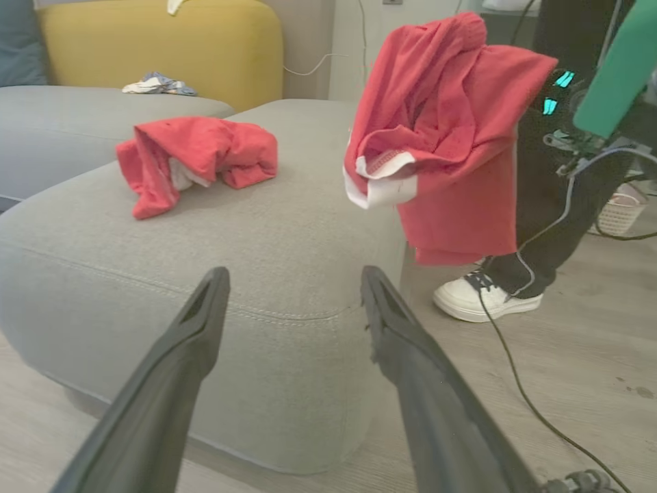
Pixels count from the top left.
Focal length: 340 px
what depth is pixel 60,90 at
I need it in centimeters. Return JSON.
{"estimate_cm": 110.5}
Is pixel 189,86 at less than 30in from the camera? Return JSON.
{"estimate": false}
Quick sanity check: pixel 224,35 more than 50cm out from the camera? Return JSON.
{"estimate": true}
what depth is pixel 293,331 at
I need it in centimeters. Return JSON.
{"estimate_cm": 31.6}
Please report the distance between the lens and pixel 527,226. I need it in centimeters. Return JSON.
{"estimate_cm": 70.6}
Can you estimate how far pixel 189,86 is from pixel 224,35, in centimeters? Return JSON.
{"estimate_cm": 23.2}
